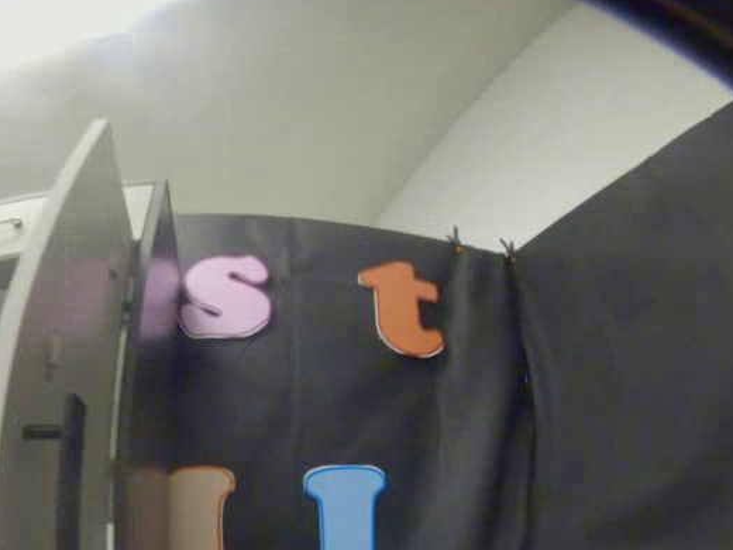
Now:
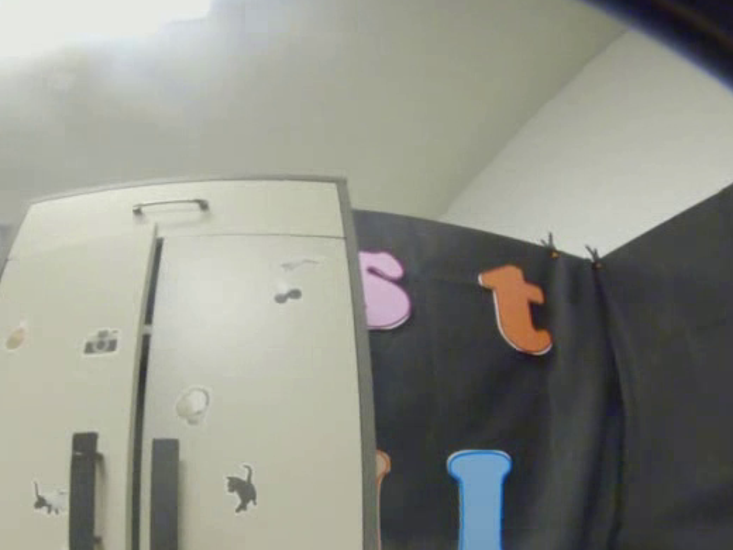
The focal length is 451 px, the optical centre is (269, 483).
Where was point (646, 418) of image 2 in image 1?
[560, 423]
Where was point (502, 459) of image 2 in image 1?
[373, 474]
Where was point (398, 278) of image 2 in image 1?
[261, 282]
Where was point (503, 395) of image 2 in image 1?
[379, 404]
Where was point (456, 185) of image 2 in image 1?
[385, 193]
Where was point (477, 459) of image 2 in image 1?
[341, 475]
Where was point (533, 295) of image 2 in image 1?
[424, 292]
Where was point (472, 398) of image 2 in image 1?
[340, 408]
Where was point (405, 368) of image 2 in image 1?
[260, 378]
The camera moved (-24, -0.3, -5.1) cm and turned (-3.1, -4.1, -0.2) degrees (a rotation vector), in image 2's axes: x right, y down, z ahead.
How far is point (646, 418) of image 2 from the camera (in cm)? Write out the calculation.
Match in image 1: (560, 423)
Lens distortion: too large to triangulate
Depth by eye ≈ 78.2 cm
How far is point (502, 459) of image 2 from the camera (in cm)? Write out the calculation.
Match in image 1: (373, 474)
Lens distortion: too large to triangulate
Depth by eye ≈ 88.1 cm
